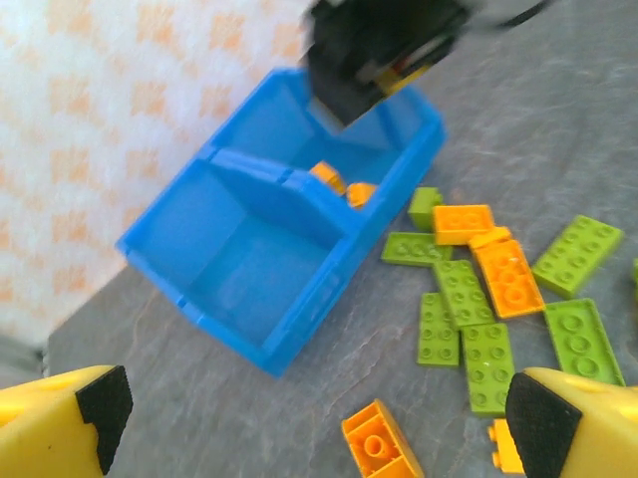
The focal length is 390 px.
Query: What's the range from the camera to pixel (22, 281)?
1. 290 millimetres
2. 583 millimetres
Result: 2. 583 millimetres
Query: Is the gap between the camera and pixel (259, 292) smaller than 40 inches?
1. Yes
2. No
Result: 1. Yes
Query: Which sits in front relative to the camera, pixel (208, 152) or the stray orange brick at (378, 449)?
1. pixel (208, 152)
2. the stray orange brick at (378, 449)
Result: 2. the stray orange brick at (378, 449)
